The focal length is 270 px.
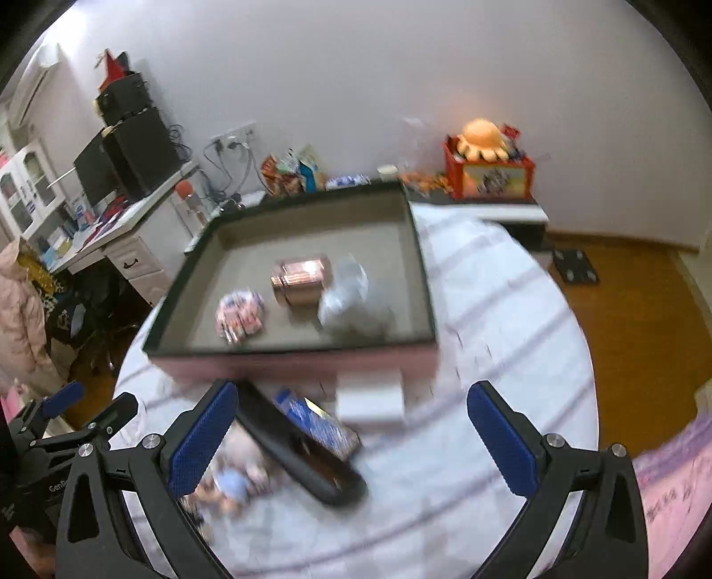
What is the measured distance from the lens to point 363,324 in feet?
0.68

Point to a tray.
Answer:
(421, 276)

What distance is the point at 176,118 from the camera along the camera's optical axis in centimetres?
88.1

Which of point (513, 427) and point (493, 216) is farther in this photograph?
point (493, 216)

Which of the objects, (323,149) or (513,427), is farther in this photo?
(323,149)

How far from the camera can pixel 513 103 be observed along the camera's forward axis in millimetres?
721

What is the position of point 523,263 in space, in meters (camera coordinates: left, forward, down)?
(-0.192, 0.260, -0.047)

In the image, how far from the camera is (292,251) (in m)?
0.35

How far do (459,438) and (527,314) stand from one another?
134 millimetres

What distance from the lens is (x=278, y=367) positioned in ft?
0.68

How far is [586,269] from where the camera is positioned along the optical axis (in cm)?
103.3

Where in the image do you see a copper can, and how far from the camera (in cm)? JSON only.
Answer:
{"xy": [301, 280], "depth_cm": 24.9}

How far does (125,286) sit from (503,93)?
2.38 metres

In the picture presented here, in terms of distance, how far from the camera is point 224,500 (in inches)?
5.91

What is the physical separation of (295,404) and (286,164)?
105.1 cm

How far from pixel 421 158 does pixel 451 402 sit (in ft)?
3.33

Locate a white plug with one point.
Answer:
[345, 294]

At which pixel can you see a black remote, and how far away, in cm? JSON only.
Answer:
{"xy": [303, 450], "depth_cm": 16.8}

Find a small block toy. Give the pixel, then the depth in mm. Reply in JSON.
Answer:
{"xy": [238, 314], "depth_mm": 263}

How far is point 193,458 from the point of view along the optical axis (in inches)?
2.66

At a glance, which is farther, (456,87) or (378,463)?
(456,87)

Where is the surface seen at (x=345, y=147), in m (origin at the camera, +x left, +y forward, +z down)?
(0.022, 1.010, -0.655)
